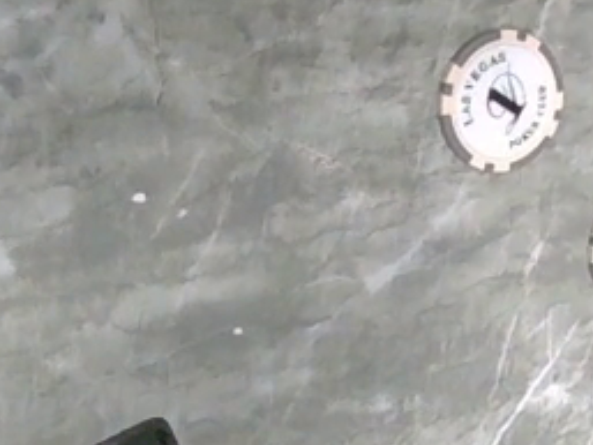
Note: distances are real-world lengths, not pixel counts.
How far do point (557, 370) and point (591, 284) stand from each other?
31 mm

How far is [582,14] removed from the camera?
0.285 m

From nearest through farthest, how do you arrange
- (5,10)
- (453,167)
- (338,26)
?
(5,10), (338,26), (453,167)

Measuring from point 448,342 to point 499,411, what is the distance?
3.3 centimetres

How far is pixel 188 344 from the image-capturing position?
27.0 cm

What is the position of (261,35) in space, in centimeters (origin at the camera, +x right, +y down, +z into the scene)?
(-0.7, -4.5, 25.6)

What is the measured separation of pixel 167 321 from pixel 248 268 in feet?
0.080

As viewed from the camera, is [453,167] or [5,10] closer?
[5,10]

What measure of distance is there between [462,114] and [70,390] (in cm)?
12.6

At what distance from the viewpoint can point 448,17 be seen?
272mm

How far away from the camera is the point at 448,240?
28.9 cm

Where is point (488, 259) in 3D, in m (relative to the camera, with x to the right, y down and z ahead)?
(0.058, 0.011, 0.296)

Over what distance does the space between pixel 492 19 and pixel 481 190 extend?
48 mm

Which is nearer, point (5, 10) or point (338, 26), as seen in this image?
point (5, 10)

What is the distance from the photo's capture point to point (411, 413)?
30.1 cm

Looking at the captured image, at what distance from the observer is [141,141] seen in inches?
9.96

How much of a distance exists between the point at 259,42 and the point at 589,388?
160mm

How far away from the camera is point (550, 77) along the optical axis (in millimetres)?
284

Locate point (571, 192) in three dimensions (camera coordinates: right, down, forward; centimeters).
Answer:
(8.5, -1.0, 30.0)

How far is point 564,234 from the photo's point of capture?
30.3 cm

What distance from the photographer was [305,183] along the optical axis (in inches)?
10.63

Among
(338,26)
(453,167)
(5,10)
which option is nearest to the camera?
(5,10)
